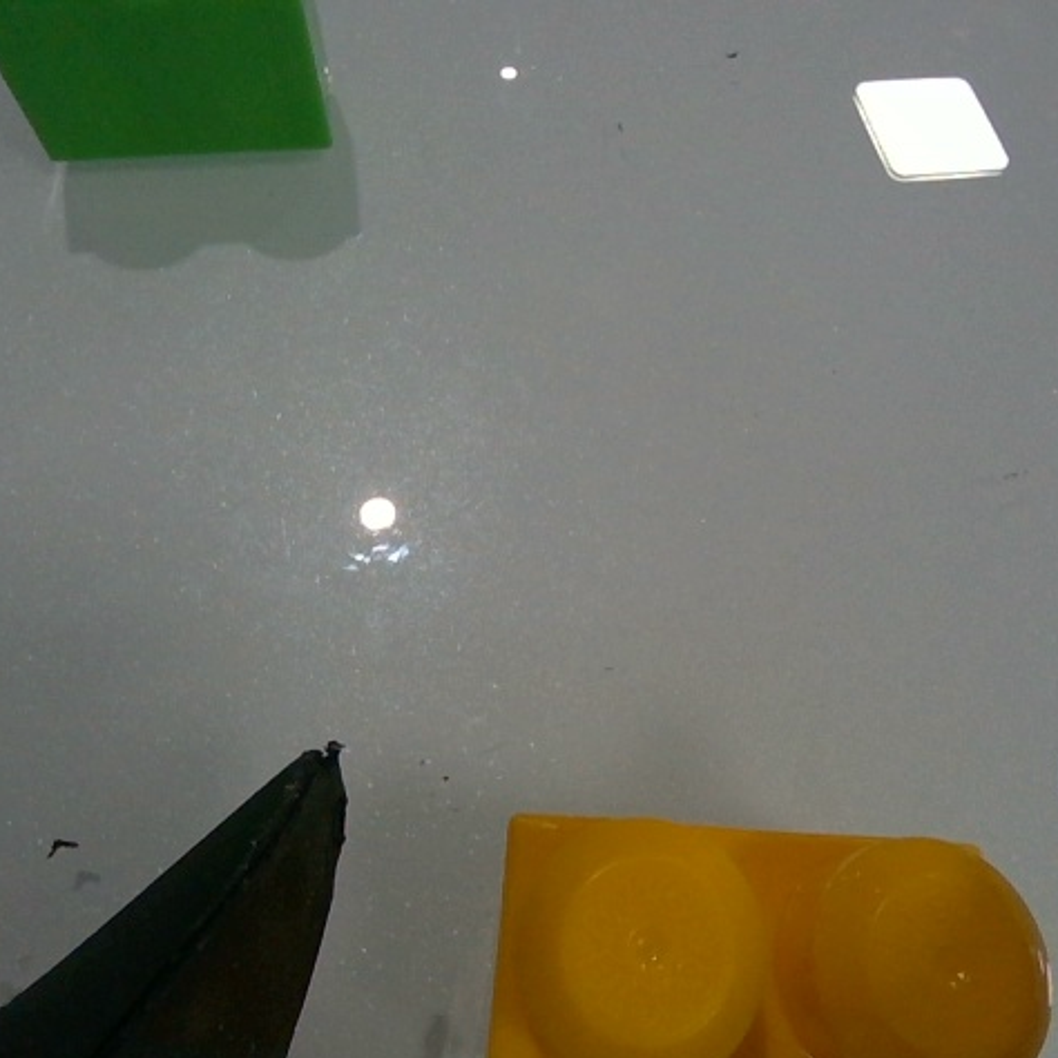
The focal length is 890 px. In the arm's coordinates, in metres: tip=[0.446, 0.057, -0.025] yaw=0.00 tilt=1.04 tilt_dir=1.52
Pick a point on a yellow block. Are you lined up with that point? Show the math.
Yellow block: pixel (775, 949)
Spot straight below the gripper: (612, 838)
Gap right in the picture: about 0.012 m
Gap up in the picture: about -0.021 m
Picture right, in the arm's axes = (cos(yaw), sin(yaw)) = (cos(0.00), sin(0.00)) = (1.000, 0.000)
Picture up, in the arm's axes = (-sin(yaw), cos(yaw)) = (0.000, 1.000)
Move = gap right * picture right + gap up * picture up = 0.012 * (1.000, 0.000) + (-0.021) * (0.000, 1.000) = (0.012, -0.021) m
Goal = tip + move = (0.446, 0.057) + (0.012, -0.021) = (0.458, 0.036) m
Distance to move = sqrt(0.012^2 + (-0.021)^2) = 0.024 m
Lined up (within 0.02 m)? 0.024 >= 0.02, so no
